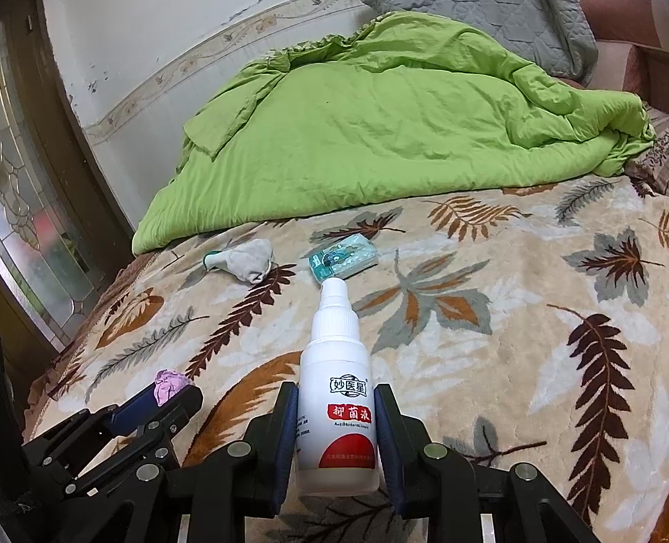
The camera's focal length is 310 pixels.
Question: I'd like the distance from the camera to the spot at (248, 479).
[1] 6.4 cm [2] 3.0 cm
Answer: [1] 6.4 cm

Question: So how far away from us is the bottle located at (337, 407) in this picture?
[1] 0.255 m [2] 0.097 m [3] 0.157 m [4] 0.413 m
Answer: [2] 0.097 m

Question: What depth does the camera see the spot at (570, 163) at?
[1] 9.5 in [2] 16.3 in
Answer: [2] 16.3 in

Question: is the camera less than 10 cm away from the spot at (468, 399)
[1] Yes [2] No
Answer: [2] No

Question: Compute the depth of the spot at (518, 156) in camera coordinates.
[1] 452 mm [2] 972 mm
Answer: [1] 452 mm

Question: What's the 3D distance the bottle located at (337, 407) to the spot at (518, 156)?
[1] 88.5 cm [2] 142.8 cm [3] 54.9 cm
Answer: [3] 54.9 cm

